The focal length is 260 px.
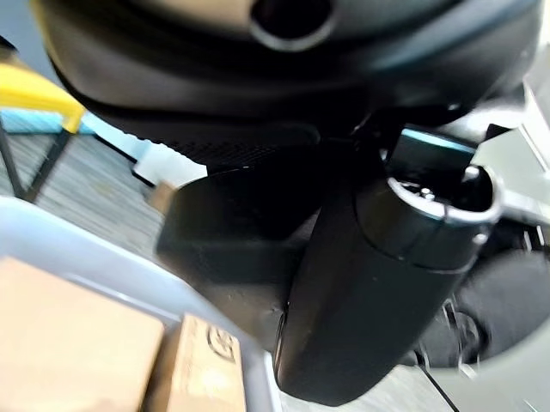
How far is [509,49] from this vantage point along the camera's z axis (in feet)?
0.137

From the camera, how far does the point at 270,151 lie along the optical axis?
0.079m

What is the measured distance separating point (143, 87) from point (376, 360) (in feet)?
0.281

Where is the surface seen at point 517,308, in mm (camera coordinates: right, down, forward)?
(127, 49, 145)

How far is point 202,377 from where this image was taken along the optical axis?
16.91 inches

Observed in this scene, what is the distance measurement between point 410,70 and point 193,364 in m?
0.511

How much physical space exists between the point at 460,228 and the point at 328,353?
0.160 feet

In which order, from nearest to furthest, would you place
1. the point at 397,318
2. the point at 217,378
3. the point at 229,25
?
1. the point at 229,25
2. the point at 397,318
3. the point at 217,378

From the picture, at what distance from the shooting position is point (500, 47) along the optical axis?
1.62 inches

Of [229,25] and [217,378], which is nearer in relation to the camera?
[229,25]

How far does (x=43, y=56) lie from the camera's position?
82 millimetres

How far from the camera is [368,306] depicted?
62mm

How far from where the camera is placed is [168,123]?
56 millimetres

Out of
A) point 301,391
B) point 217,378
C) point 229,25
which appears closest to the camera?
point 229,25

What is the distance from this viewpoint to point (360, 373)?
0.252ft

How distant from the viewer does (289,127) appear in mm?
55

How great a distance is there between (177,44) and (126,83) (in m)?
0.014

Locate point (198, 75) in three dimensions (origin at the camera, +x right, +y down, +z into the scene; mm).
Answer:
(-16, -25, 45)

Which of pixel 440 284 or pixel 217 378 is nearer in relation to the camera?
pixel 440 284

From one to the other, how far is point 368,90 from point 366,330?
55 mm

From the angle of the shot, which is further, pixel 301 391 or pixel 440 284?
pixel 301 391

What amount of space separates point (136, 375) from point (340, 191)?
468mm

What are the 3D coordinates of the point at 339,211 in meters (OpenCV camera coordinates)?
(0.013, -0.002, 0.064)
